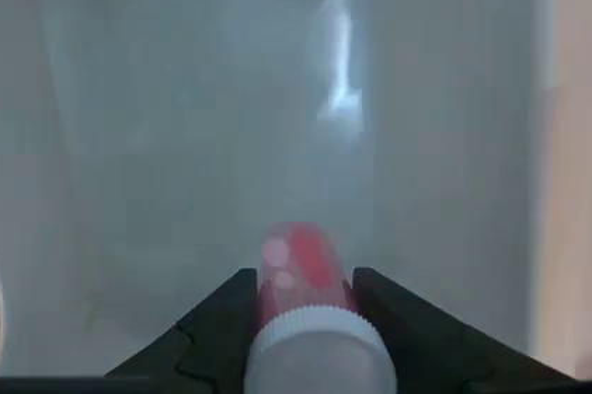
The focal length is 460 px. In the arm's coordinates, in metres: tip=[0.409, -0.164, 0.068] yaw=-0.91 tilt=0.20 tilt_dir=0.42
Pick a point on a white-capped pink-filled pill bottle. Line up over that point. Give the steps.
White-capped pink-filled pill bottle: at (306, 338)
Where the gripper would land: (305, 284)
Error right in the picture ≈ -0.006 m
Error up in the picture ≈ 0.004 m
Picture right, in the arm's axes = (cos(yaw), sin(yaw)) = (cos(-0.91), sin(-0.91)) = (0.614, -0.790)
Picture up, in the arm's axes = (-sin(yaw), cos(yaw)) = (0.790, 0.614)
Move = error right · picture right + error up · picture up = -0.006 · (0.614, -0.790) + 0.004 · (0.790, 0.614) = (-0.001, 0.007) m
Target = tip + move = (0.409, -0.164) + (-0.001, 0.007) = (0.408, -0.157) m
Distance to move = √((-0.001)² + 0.007²) = 0.007 m
Lined up before moving (within 0.02 m)? 0.007 < 0.02, so yes
